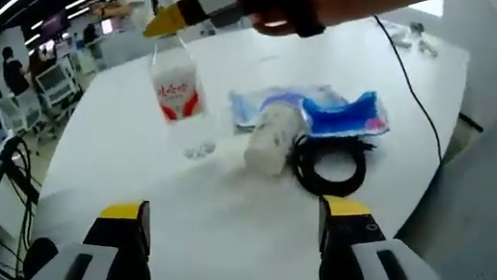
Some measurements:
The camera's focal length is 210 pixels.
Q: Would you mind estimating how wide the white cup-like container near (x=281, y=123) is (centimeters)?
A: Best guess: 5.2 cm.
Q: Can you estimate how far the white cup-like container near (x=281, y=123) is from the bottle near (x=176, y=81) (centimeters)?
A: The distance is about 13.9 cm.
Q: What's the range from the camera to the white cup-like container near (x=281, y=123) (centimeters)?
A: 25.7 cm from the camera.
